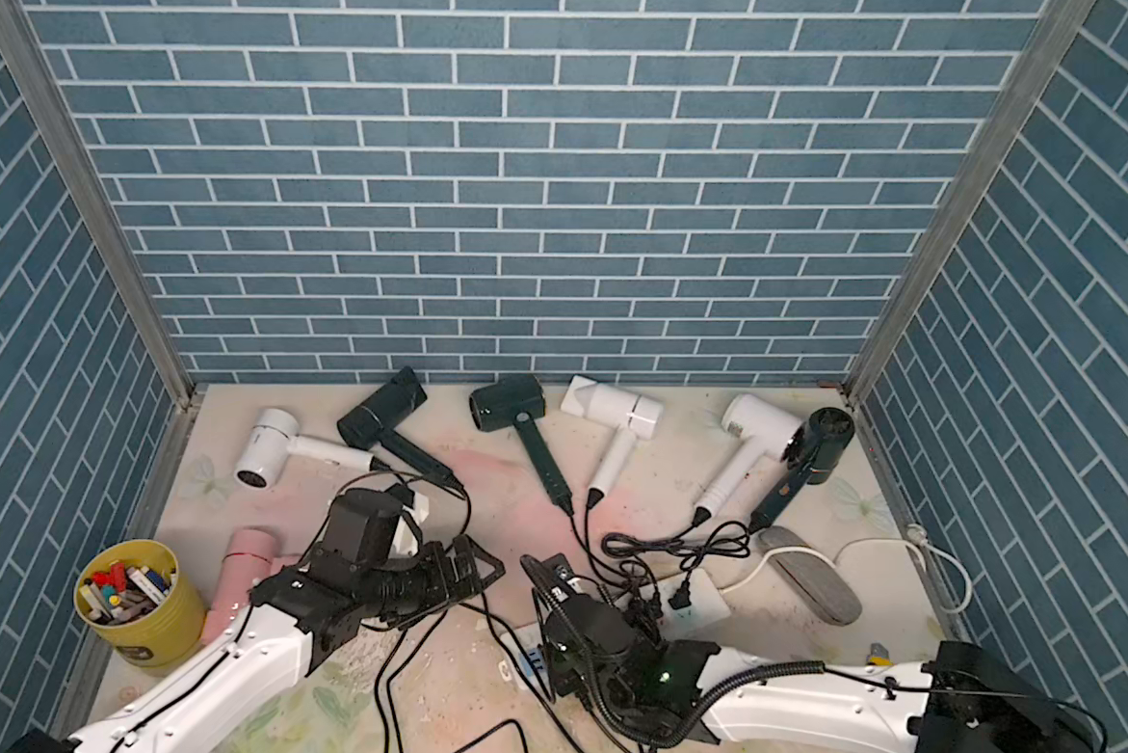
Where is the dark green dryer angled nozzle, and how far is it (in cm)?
(374, 422), 111.4 cm
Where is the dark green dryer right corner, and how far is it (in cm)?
(812, 452), 106.8 cm
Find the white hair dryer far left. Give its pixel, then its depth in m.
(270, 441), 1.093 m
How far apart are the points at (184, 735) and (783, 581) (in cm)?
80.4
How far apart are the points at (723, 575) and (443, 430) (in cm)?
48.5
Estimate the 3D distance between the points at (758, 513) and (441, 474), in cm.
47.1
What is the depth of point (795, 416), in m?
1.115
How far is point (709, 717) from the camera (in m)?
0.589
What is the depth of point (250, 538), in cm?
98.4
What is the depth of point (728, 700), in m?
0.572
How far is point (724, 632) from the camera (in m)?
0.945
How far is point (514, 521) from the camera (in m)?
1.061
